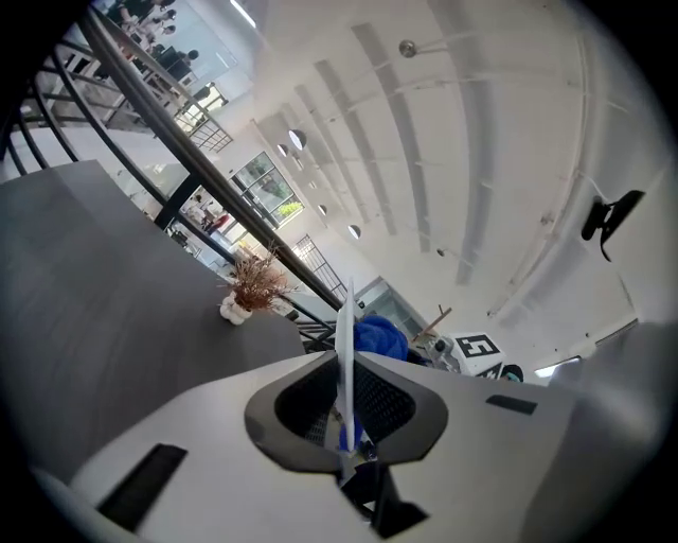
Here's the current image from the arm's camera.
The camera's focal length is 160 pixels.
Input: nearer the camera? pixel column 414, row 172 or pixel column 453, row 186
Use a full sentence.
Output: Of pixel column 414, row 172 and pixel column 453, row 186, the shallower in depth is pixel column 453, row 186.
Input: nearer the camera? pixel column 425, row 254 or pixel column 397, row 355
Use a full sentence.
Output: Of pixel column 425, row 254 and pixel column 397, row 355, the shallower in depth is pixel column 397, row 355.
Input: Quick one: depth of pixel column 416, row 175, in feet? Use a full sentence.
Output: Relative to the camera, pixel column 416, row 175 sits at a depth of 9.4 ft.
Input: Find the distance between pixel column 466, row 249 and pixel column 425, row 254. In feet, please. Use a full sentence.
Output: The distance of pixel column 466, row 249 from pixel column 425, row 254 is about 5.2 ft.
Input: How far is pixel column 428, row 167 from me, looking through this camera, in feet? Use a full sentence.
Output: The camera depth at pixel column 428, row 167 is 8.2 ft.
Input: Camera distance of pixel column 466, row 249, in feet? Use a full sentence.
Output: Pixel column 466, row 249 has a depth from the camera of 9.4 ft.
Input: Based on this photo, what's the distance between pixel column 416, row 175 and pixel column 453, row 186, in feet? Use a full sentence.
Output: The direct distance between pixel column 416, row 175 and pixel column 453, row 186 works out to 2.8 ft.
